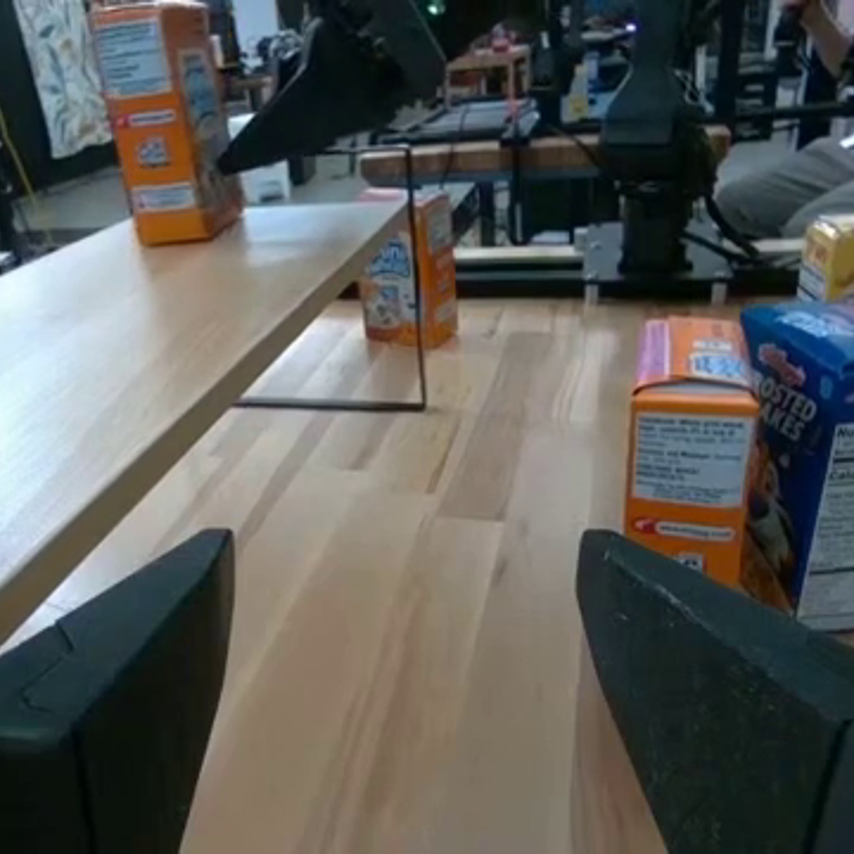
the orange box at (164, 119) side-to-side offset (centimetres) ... 10.7 left
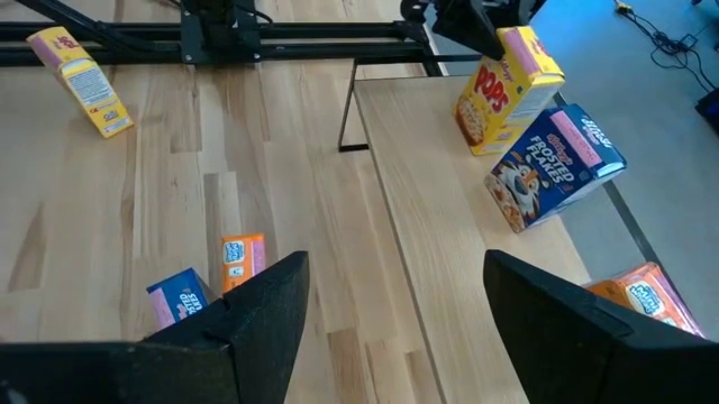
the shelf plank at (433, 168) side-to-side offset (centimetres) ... 6.5 right
